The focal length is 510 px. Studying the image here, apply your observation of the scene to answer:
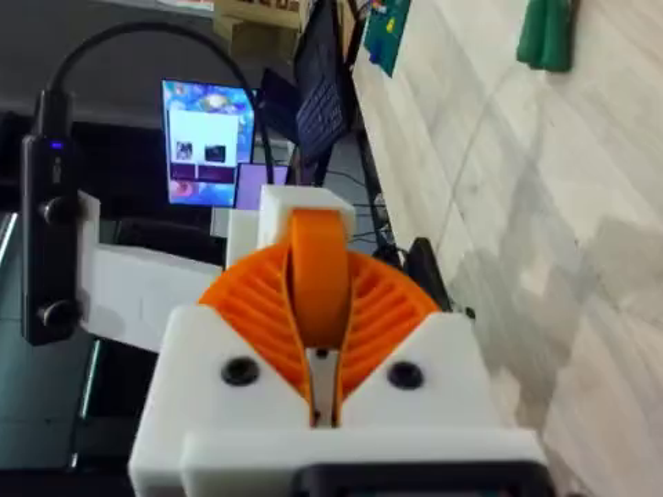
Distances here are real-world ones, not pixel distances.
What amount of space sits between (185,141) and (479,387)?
7.691ft

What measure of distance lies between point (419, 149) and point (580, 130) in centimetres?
24.7

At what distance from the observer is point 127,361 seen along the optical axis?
287.3 cm

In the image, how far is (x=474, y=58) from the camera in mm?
439

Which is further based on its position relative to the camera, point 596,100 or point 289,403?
point 596,100

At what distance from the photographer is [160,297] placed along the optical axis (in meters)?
0.292

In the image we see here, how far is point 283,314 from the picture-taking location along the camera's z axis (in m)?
0.166

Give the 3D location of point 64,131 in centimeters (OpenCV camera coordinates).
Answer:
(-15.6, -6.8, 28.9)

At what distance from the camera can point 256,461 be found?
0.114 meters

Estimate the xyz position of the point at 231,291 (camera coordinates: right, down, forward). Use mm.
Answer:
(-34, 15, 169)

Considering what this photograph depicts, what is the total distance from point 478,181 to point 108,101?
314.9cm

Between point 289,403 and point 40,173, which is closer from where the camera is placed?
point 289,403

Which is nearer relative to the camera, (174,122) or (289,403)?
(289,403)

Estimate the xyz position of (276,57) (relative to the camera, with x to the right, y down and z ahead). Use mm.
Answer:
(-296, -1037, 2711)

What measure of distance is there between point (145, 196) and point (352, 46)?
2.535 meters

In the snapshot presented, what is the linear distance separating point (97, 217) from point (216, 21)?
8.985ft

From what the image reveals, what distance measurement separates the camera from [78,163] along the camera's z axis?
0.296 metres

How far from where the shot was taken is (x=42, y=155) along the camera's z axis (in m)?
0.281

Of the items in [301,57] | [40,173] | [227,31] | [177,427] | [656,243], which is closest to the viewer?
[177,427]

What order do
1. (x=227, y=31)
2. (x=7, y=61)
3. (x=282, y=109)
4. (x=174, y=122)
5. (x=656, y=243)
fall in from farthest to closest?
(x=7, y=61), (x=227, y=31), (x=174, y=122), (x=282, y=109), (x=656, y=243)

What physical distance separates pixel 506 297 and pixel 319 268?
0.749ft

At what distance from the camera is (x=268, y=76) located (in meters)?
1.800

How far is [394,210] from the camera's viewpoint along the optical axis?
604mm
